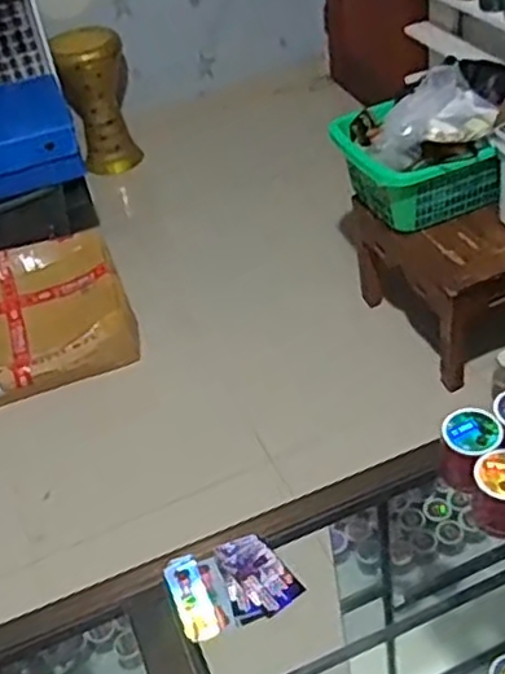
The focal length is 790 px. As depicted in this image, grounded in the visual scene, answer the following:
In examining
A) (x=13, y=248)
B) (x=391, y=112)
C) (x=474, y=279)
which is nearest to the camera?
(x=474, y=279)

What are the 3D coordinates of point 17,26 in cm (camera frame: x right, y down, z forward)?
(-77.5, -102.6, 270.4)

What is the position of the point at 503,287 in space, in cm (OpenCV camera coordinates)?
(56.4, -11.2, 175.0)

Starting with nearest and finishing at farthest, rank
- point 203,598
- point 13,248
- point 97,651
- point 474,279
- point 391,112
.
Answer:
1. point 203,598
2. point 97,651
3. point 474,279
4. point 391,112
5. point 13,248

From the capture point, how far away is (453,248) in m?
1.832

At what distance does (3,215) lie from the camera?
95.27 inches

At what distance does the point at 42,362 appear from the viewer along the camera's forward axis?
2171mm

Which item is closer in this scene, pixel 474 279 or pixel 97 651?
pixel 97 651

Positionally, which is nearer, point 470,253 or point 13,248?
point 470,253

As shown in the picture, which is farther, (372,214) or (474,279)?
(372,214)

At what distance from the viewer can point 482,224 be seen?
6.115ft

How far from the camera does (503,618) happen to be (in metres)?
1.218

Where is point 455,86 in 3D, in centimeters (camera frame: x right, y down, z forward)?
(47.8, -59.0, 185.9)

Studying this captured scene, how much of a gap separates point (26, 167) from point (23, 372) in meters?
0.622

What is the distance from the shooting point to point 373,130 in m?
1.982

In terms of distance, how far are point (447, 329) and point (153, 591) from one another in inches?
50.16

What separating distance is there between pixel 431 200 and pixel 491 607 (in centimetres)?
97.7

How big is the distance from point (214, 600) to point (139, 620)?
69 mm

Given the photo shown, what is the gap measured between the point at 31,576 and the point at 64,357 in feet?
2.066

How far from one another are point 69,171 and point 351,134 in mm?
868

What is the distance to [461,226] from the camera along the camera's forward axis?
1.884 metres

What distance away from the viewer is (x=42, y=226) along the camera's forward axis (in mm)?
2452

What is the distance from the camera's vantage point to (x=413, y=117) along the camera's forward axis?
1857mm
